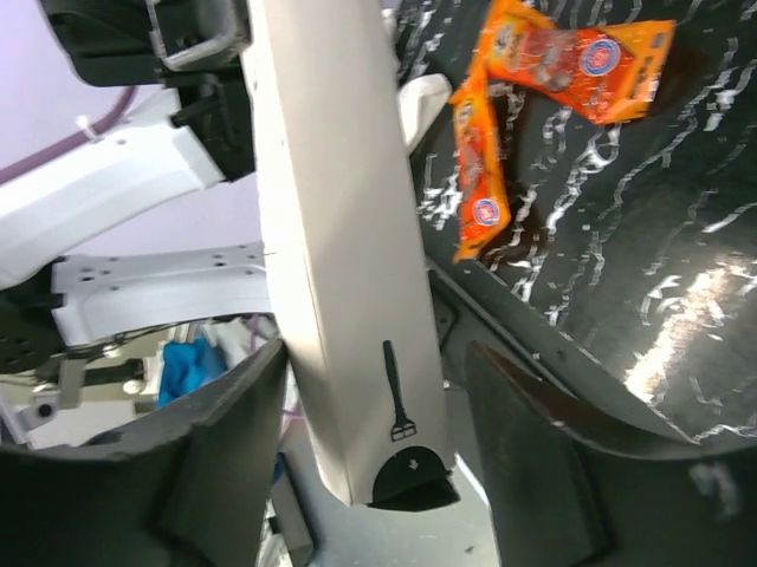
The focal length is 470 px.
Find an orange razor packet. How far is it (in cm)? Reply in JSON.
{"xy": [485, 209], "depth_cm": 42.0}
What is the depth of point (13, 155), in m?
0.557
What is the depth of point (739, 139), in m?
0.290
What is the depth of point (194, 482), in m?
0.068
